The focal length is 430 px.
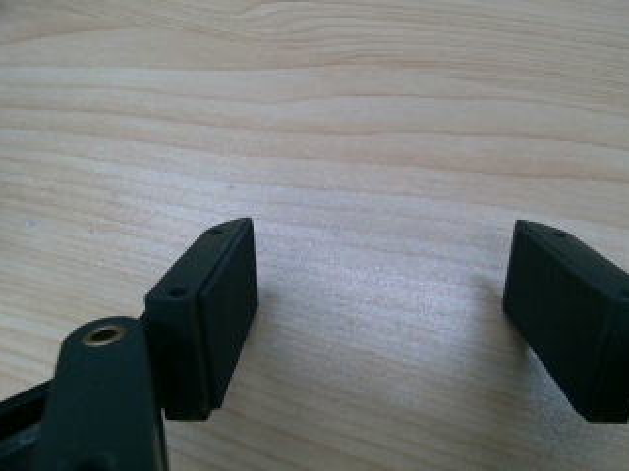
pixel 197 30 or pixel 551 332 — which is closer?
pixel 551 332

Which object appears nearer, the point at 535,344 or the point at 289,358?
the point at 535,344

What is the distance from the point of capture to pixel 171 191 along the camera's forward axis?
0.126 m

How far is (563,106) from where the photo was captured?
0.438ft

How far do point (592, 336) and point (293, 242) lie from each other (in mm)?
73

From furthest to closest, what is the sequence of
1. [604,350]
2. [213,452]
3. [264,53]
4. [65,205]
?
[264,53], [65,205], [213,452], [604,350]

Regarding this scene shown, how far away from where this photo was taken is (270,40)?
0.156 metres

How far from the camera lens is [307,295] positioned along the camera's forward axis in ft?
0.353

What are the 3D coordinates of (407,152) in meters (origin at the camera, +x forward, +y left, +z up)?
(0.128, -0.028, 0.025)

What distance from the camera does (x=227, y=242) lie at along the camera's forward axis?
0.082 meters

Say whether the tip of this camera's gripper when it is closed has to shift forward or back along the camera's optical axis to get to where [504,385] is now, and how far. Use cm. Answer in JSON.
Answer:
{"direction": "back", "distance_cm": 1.8}

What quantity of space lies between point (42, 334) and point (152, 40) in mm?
108

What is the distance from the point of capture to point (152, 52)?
156mm

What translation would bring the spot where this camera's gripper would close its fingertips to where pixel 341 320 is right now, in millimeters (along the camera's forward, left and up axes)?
(-7, 11, -14)

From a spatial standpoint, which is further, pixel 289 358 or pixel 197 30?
pixel 197 30

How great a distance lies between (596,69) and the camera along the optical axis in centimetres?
14.1

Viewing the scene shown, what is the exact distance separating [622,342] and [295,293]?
0.070 meters

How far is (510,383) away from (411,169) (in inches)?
2.50

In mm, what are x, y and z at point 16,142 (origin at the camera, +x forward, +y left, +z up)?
(138, 92, 29)

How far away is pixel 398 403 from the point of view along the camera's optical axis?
94mm

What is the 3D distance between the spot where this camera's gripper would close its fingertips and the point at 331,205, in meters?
0.022

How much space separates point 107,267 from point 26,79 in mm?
84

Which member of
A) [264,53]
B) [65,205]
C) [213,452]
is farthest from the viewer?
[264,53]

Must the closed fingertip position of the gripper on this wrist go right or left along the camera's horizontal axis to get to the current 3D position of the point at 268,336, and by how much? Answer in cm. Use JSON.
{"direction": "left", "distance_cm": 2.8}

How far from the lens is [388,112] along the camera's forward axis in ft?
0.445

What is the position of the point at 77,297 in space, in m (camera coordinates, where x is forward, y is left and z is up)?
(0.112, 0.059, -0.016)

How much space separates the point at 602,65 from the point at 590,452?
127mm
